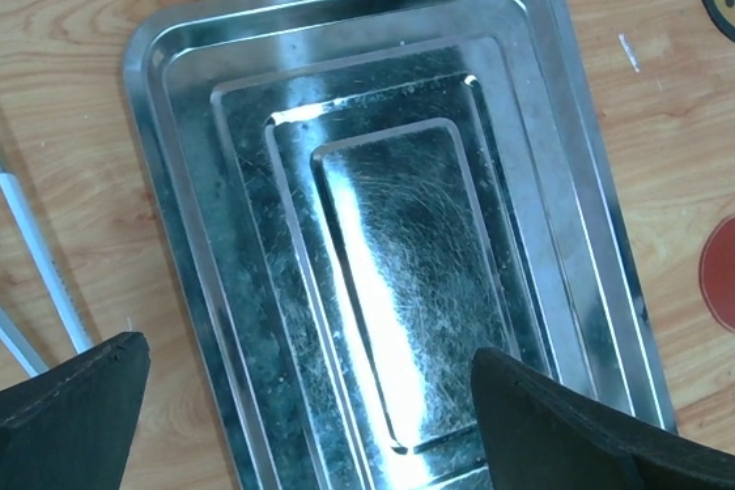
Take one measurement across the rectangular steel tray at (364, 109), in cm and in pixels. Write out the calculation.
True span ≈ 25.7 cm
Edges: (197, 334), (622, 222)
Span in pixels = √((622 - 197)² + (334 - 222)²) = 440 px
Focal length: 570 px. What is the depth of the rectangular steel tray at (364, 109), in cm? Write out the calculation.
Distance from the camera = focal length × true span / span in pixels = 570 × 25.7 / 440 = 33.3 cm
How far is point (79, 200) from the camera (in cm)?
28.3
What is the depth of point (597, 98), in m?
0.348
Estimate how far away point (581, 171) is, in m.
0.338
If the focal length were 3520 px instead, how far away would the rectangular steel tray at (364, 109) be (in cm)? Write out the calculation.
Distance from the camera = focal length × true span / span in pixels = 3520 × 25.7 / 440 = 205.6 cm
